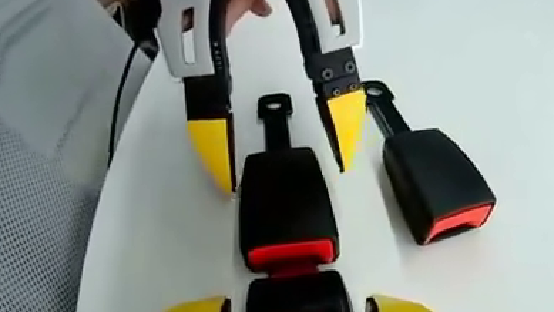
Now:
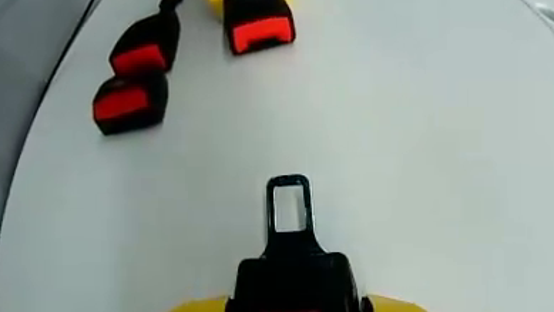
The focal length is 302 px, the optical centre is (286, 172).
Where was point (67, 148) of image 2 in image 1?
out of view
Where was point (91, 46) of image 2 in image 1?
[160, 155]
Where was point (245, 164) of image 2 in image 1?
out of view
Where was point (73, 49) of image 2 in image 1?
[127, 149]
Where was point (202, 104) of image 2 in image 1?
out of view
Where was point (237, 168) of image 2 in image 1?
out of view
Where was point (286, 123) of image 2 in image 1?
out of view
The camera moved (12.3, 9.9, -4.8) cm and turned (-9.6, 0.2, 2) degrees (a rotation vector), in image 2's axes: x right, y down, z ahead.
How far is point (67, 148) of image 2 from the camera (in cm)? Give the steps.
Match in image 1: out of view, so can't triangulate
Estimated depth ≈ 19.9 cm
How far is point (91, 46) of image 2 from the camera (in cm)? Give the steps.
Match in image 1: (160, 155)
Lens distortion: too large to triangulate
Estimated depth ≈ 28.1 cm
